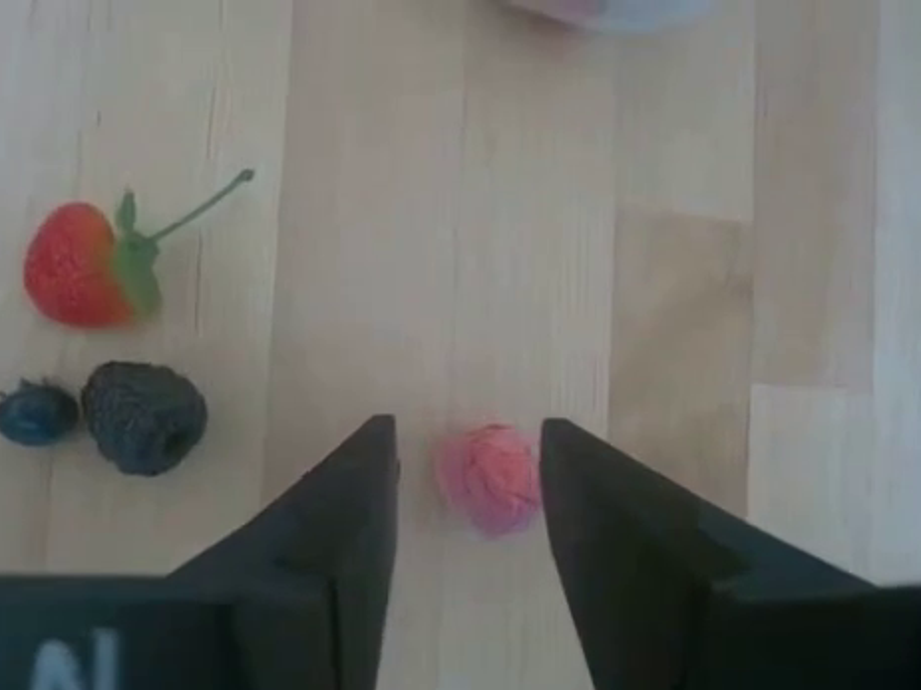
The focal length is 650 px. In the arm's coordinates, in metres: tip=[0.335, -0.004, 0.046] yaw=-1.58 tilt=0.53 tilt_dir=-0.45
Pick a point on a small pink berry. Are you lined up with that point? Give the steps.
Small pink berry: at (488, 480)
Where the gripper would land: (387, 455)
Error right in the image ≈ 0.022 m
Error up in the image ≈ -0.005 m
Image right, in the arm's axes = (cos(yaw), sin(yaw)) = (cos(-1.58), sin(-1.58)) = (-0.009, -1.000)
Image up, in the arm's axes = (-sin(yaw), cos(yaw)) = (1.000, -0.009)
Move = error right · image right + error up · image up = 0.022 · (-0.009, -1.000) + (-0.005) · (1.000, -0.009) = (-0.005, -0.022) m
Goal = tip + move = (0.335, -0.004) + (-0.005, -0.022) = (0.330, -0.026) m
Length of the move = √((-0.005)² + (-0.022)²) = 0.023 m
Lined up (within 0.02 m)? 0.023 ≥ 0.02, so no
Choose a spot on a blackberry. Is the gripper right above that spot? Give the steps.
Blackberry: at (142, 414)
Where the gripper would land: (387, 455)
Error right in the image ≈ -0.056 m
Error up in the image ≈ 0.009 m
Image right, in the arm's axes = (cos(yaw), sin(yaw)) = (cos(-1.58), sin(-1.58)) = (-0.009, -1.000)
Image up, in the arm's axes = (-sin(yaw), cos(yaw)) = (1.000, -0.009)
Move = error right · image right + error up · image up = -0.056 · (-0.009, -1.000) + 0.009 · (1.000, -0.009) = (0.010, 0.056) m
Goal = tip + move = (0.335, -0.004) + (0.010, 0.056) = (0.345, 0.052) m
Length of the move = √(0.010² + 0.056²) = 0.057 m
Lined up (within 0.02 m)? 0.057 ≥ 0.02, so no
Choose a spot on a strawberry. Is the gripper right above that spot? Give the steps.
Strawberry: at (82, 267)
Where the gripper would land: (387, 455)
Error right in the image ≈ -0.070 m
Error up in the image ≈ 0.040 m
Image right, in the arm's axes = (cos(yaw), sin(yaw)) = (cos(-1.58), sin(-1.58)) = (-0.009, -1.000)
Image up, in the arm's axes = (-sin(yaw), cos(yaw)) = (1.000, -0.009)
Move = error right · image right + error up · image up = -0.070 · (-0.009, -1.000) + 0.040 · (1.000, -0.009) = (0.041, 0.070) m
Goal = tip + move = (0.335, -0.004) + (0.041, 0.070) = (0.376, 0.066) m
Length of the move = √(0.041² + 0.070²) = 0.081 m
Lined up (within 0.02 m)? 0.081 ≥ 0.02, so no
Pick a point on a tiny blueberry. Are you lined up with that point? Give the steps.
Tiny blueberry: at (34, 414)
Where the gripper would land: (387, 455)
Error right in the image ≈ -0.078 m
Error up in the image ≈ 0.009 m
Image right, in the arm's axes = (cos(yaw), sin(yaw)) = (cos(-1.58), sin(-1.58)) = (-0.009, -1.000)
Image up, in the arm's axes = (-sin(yaw), cos(yaw)) = (1.000, -0.009)
Move = error right · image right + error up · image up = -0.078 · (-0.009, -1.000) + 0.009 · (1.000, -0.009) = (0.010, 0.078) m
Goal = tip + move = (0.335, -0.004) + (0.010, 0.078) = (0.345, 0.074) m
Length of the move = √(0.010² + 0.078²) = 0.079 m
Lined up (within 0.02 m)? 0.079 ≥ 0.02, so no
